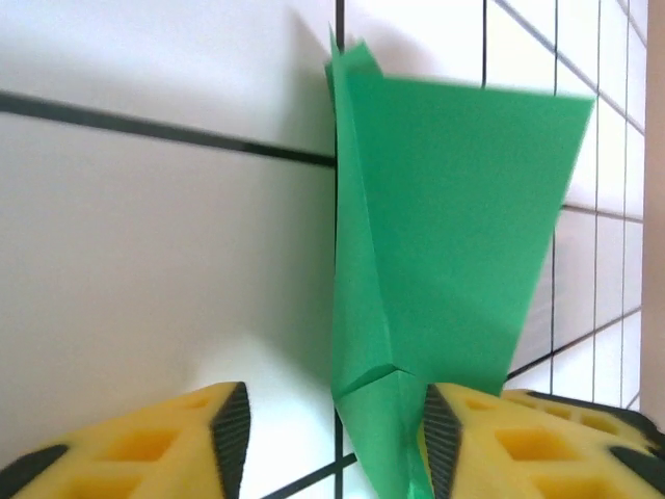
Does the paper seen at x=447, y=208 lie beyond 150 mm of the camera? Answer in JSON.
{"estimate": false}
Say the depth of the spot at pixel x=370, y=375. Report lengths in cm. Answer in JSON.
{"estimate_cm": 13.7}
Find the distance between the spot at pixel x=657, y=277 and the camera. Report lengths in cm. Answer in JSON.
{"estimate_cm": 50.4}
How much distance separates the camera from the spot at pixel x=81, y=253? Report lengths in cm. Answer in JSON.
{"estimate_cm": 8.5}
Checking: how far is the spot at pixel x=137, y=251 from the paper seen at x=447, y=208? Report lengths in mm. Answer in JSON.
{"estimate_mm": 85}
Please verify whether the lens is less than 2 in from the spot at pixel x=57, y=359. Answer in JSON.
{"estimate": false}
